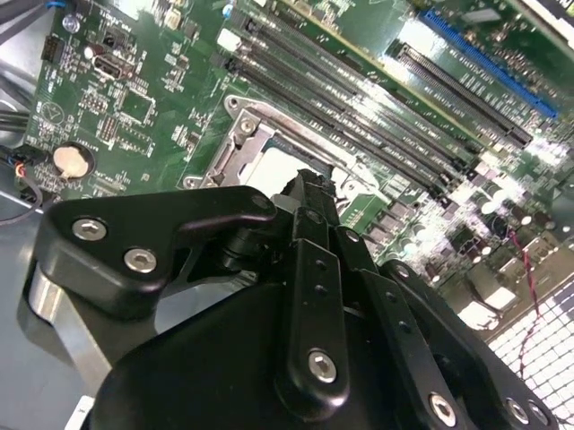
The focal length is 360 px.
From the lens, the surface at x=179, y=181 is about 22 cm away.
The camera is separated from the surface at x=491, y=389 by 8 cm.
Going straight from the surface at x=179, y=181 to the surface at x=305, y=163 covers 8 cm.
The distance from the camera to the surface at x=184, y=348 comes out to 6 cm.
